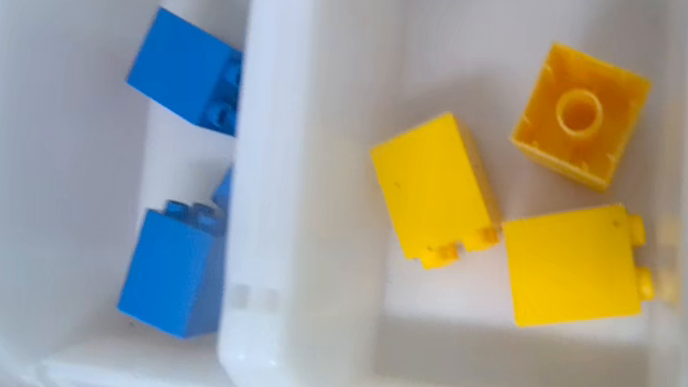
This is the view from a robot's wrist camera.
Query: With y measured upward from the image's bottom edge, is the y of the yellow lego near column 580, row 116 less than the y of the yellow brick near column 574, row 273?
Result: no
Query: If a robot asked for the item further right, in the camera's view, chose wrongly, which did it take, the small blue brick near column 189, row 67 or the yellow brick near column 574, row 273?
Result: the small blue brick
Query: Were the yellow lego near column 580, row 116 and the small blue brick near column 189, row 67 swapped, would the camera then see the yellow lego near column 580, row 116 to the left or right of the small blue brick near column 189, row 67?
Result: left
